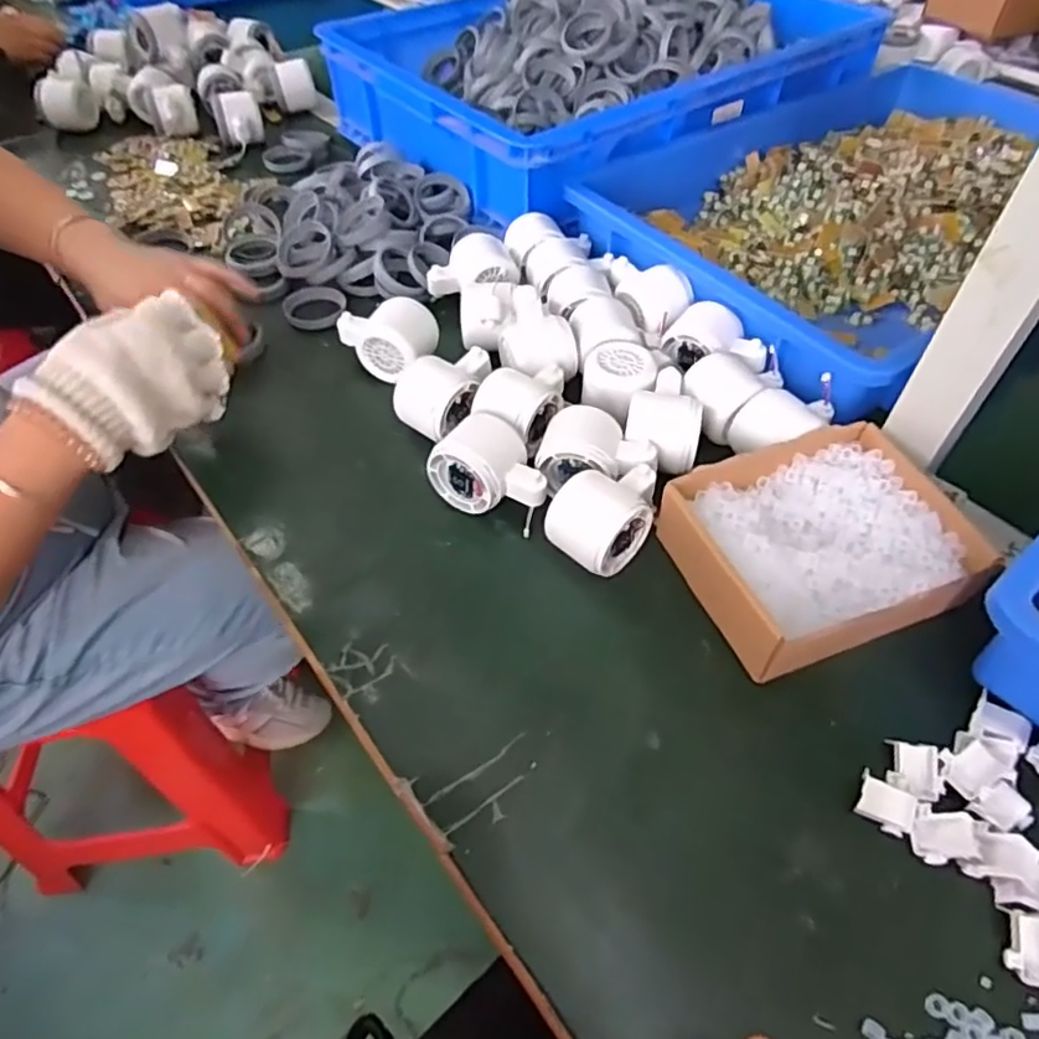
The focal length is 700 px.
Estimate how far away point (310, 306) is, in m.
0.673
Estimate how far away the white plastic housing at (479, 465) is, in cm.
51.4
